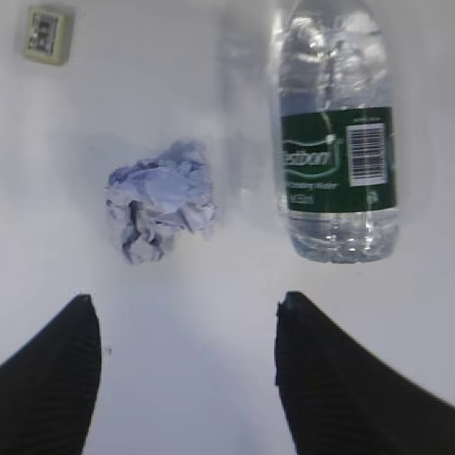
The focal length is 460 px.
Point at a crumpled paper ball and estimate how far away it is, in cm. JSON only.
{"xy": [160, 199], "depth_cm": 23.7}
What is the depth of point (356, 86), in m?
0.24
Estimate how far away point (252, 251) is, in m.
0.31
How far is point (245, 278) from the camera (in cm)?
31.2
